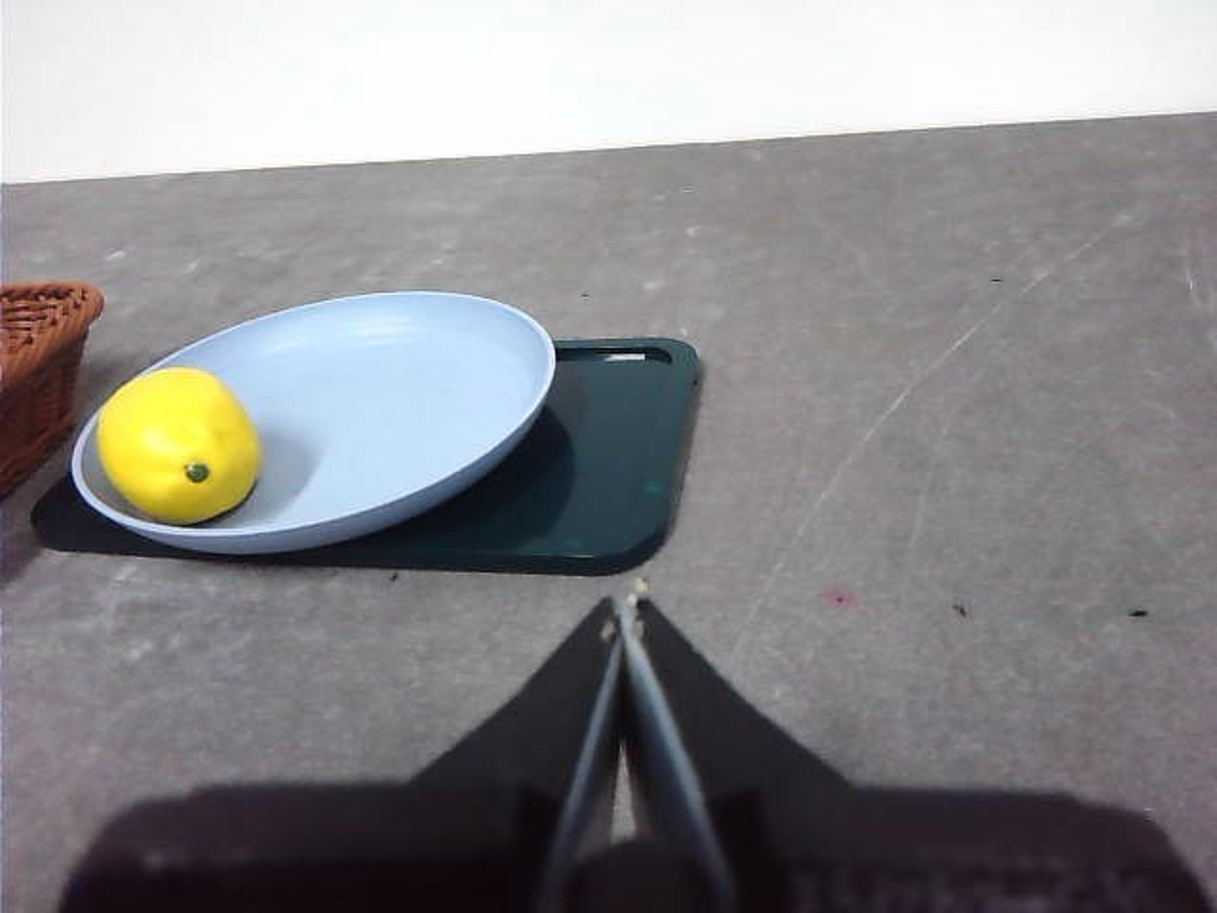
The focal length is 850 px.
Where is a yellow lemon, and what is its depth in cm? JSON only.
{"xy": [179, 451], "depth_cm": 30.4}
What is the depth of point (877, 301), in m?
0.455
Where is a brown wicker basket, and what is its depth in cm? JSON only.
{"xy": [48, 314], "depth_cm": 41.1}
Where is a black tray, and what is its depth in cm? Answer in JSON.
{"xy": [580, 503], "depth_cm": 33.2}
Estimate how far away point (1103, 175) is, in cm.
56.6
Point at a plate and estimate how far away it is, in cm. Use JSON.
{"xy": [386, 400], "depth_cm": 39.7}
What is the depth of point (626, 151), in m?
0.721
